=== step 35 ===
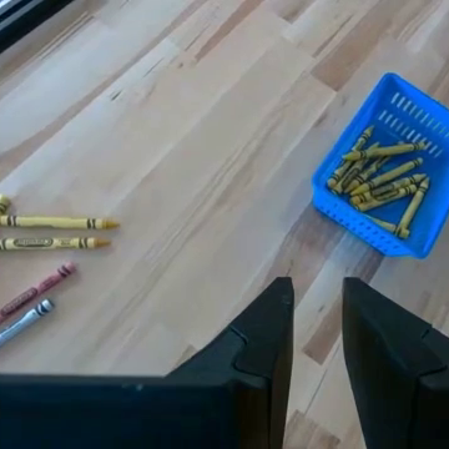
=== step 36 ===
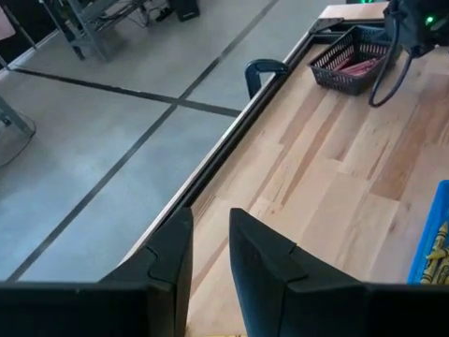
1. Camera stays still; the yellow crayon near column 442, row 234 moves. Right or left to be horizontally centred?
Left.
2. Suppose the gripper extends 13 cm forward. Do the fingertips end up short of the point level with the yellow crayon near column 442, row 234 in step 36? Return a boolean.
True
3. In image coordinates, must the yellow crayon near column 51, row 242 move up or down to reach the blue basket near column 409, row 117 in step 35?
Up.
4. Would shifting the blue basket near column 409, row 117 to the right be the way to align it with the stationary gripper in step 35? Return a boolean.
False
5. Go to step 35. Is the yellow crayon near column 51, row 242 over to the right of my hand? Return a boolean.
False
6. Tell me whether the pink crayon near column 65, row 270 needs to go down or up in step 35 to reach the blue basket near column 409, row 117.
Up.
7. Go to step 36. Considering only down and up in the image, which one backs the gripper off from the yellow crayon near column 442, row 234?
Up.
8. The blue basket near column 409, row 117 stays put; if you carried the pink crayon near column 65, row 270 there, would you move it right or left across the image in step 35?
Right.
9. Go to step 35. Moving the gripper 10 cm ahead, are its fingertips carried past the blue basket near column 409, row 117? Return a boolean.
False
